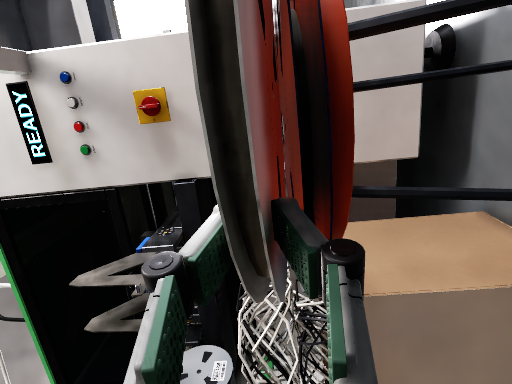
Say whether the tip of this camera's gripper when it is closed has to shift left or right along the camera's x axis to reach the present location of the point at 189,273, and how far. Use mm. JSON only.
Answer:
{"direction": "left", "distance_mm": 28}

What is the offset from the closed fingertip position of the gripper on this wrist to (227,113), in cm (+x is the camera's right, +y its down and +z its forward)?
(-1.1, -4.9, -4.2)

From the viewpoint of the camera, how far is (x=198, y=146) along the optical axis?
0.789 meters

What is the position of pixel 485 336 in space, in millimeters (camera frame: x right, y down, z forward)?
(390, 246, 518)

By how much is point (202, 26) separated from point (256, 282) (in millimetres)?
143

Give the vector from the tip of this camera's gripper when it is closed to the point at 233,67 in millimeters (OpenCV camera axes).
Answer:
(-9, -64, -48)

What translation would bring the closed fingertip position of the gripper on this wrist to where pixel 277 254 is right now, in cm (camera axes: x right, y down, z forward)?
(1.2, 1.8, 2.4)

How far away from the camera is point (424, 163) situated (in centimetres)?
104.2

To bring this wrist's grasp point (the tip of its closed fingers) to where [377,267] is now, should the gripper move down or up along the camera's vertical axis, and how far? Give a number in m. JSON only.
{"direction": "down", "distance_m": 0.125}

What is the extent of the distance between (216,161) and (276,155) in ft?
0.440

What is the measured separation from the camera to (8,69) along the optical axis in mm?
681

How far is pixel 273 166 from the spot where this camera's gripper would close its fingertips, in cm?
5.5

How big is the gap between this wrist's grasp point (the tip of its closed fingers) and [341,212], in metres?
0.105

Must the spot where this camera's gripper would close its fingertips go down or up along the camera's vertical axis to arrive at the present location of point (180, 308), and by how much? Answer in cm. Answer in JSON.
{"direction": "down", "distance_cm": 2.4}

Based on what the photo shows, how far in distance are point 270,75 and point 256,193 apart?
0.151 meters

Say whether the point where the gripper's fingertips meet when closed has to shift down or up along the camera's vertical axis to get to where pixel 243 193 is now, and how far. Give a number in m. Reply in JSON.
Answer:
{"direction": "up", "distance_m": 0.018}

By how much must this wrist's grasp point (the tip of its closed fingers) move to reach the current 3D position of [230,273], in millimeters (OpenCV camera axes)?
(-90, 265, 904)

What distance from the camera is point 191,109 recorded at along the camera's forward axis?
0.762 meters

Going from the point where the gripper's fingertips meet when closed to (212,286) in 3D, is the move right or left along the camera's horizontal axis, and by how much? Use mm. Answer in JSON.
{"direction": "left", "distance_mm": 20}

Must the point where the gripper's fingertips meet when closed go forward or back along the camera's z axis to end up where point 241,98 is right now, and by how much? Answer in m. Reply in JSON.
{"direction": "back", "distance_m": 0.045}
